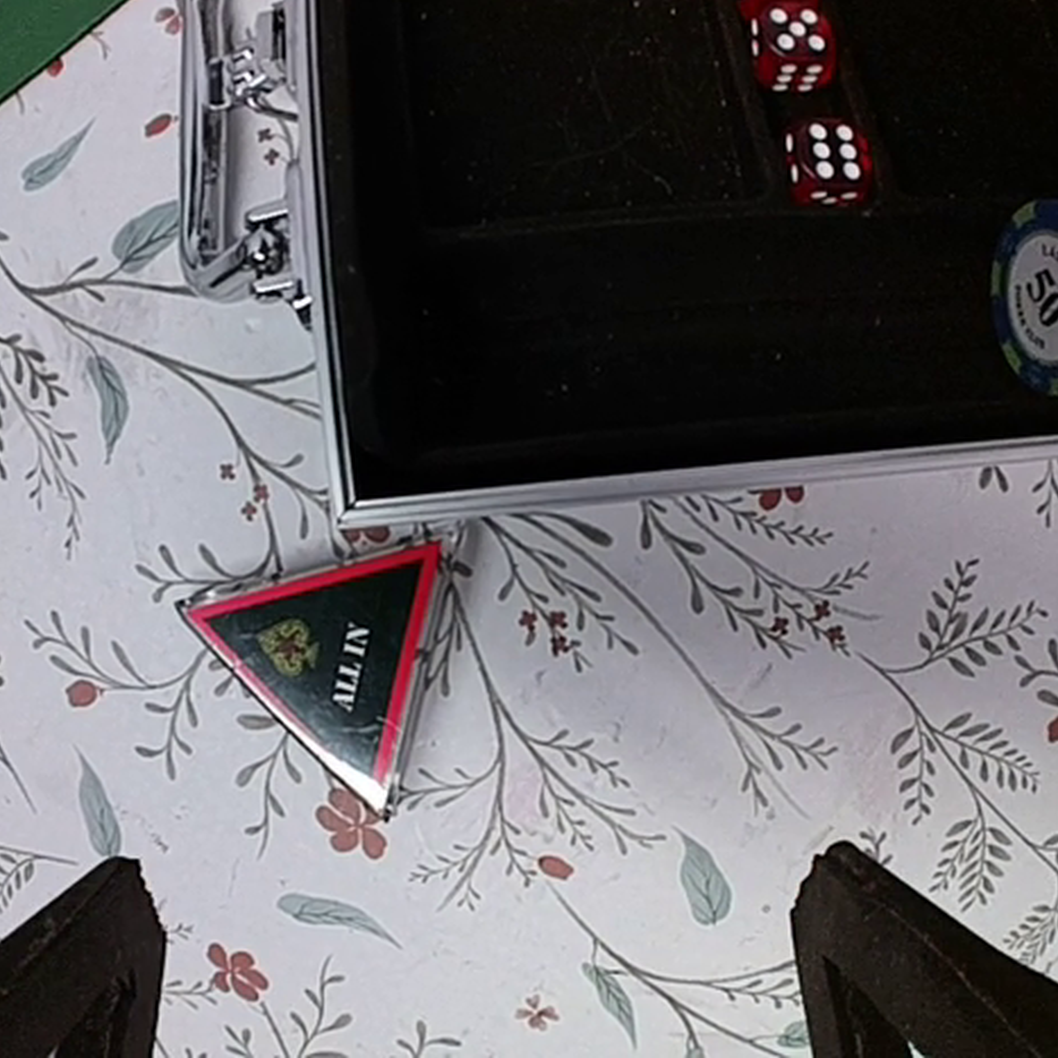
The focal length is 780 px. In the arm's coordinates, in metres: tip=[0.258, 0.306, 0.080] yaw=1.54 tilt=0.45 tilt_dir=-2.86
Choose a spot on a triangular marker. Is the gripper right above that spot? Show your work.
Triangular marker: pixel (320, 644)
Going straight down, the gripper lands at: (523, 744)
Offset right in the image ≈ -0.042 m
Offset up in the image ≈ 0.025 m
Image right, in the arm's axes = (cos(yaw), sin(yaw)) = (cos(1.54), sin(1.54)) = (0.031, 1.000)
Image up, in the arm's axes = (-sin(yaw), cos(yaw)) = (-1.000, 0.031)
Move = offset right × image right + offset up × image up = -0.042 × (0.031, 1.000) + 0.025 × (-1.000, 0.031) = (-0.026, -0.041) m
Goal = tip + move = (0.258, 0.306) + (-0.026, -0.041) = (0.232, 0.265) m
Distance to move = √((-0.026)² + (-0.041)²) = 0.049 m
Lined up (within 0.02 m)? 0.049 ≥ 0.02, so no
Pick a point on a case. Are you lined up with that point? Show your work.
Case: pixel (567, 293)
Going straight down, the gripper lands at: (523, 744)
Offset right in the image ≈ 0.012 m
Offset up in the image ≈ 0.095 m
Image right, in the arm's axes = (cos(yaw), sin(yaw)) = (cos(1.54), sin(1.54)) = (0.031, 1.000)
Image up, in the arm's axes = (-sin(yaw), cos(yaw)) = (-1.000, 0.031)
Move = offset right × image right + offset up × image up = 0.012 × (0.031, 1.000) + 0.095 × (-1.000, 0.031) = (-0.095, 0.015) m
Goal = tip + move = (0.258, 0.306) + (-0.095, 0.015) = (0.163, 0.321) m
Distance to move = √((-0.095)² + 0.015²) = 0.096 m
Lined up (within 0.02 m)? 0.096 ≥ 0.02, so no
